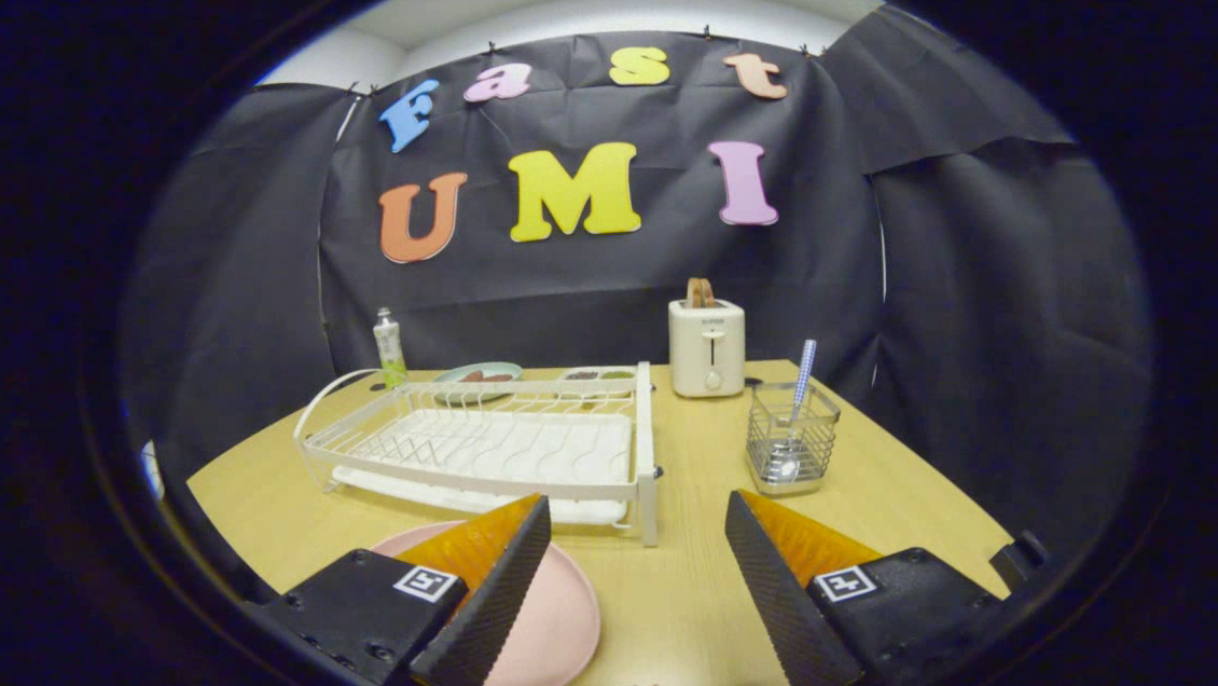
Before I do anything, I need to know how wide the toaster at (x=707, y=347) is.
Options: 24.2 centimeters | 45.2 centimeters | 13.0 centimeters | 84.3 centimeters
13.0 centimeters
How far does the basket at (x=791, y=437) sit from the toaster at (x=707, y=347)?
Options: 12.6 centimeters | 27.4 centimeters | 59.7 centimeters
27.4 centimeters
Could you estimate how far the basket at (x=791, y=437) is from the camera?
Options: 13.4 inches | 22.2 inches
13.4 inches
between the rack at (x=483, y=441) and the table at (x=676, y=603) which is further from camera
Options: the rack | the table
the rack
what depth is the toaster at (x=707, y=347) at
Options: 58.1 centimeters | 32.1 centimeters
58.1 centimeters
